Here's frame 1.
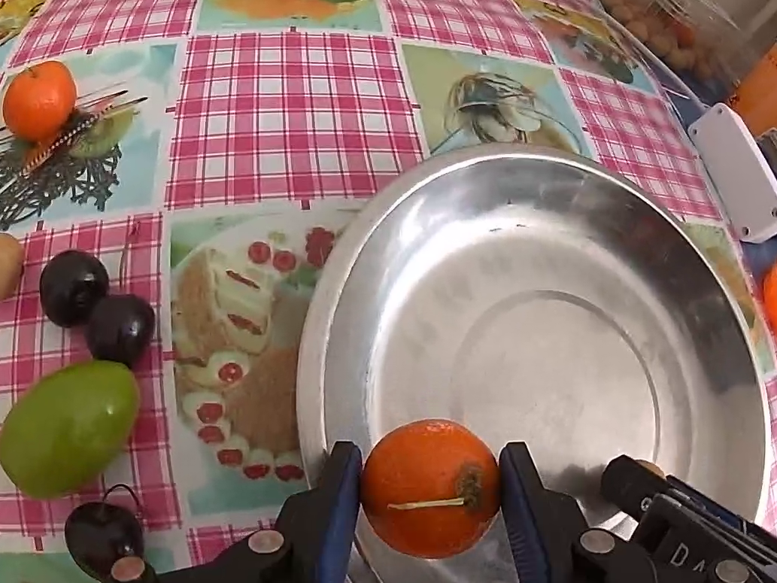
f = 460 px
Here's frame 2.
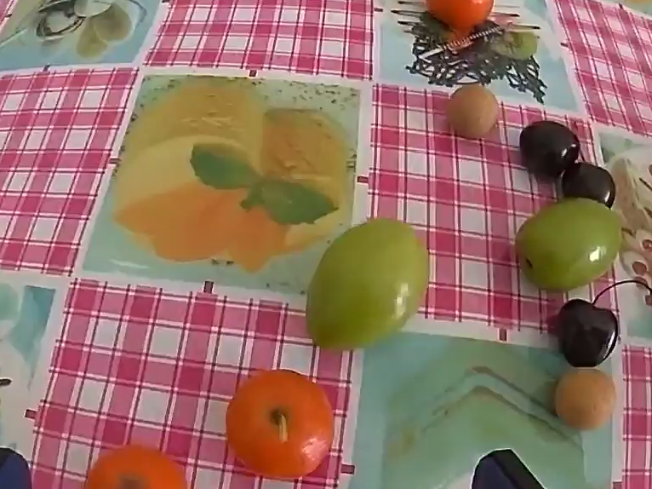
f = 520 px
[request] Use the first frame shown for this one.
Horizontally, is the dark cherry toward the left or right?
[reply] Left.
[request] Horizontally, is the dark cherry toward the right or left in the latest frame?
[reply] Right.
